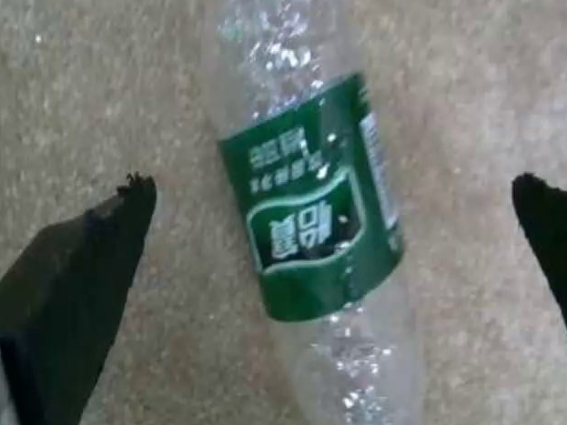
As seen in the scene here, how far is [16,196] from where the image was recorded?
0.569 ft

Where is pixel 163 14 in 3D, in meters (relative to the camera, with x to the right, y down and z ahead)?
(-0.052, -0.065, 0.193)

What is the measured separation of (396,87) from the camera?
23.6cm

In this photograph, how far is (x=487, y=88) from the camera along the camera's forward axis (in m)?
0.26

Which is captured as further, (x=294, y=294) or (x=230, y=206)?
(x=230, y=206)

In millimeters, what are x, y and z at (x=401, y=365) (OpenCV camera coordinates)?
(46, 44, 170)

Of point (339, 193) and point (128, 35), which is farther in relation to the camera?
point (128, 35)

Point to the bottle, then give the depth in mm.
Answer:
[315,219], 150 mm

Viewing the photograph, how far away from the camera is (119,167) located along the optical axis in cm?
18.7

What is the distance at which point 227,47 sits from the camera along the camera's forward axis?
15.1 centimetres

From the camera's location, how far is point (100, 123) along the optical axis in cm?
18.4

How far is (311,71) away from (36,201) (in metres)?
0.11

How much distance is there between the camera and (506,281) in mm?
261

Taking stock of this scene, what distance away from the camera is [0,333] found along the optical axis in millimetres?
71

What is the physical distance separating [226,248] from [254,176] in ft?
0.18

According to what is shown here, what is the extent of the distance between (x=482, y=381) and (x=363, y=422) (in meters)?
0.12

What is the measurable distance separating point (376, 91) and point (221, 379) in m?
0.13

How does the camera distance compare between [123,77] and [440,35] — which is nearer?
[123,77]
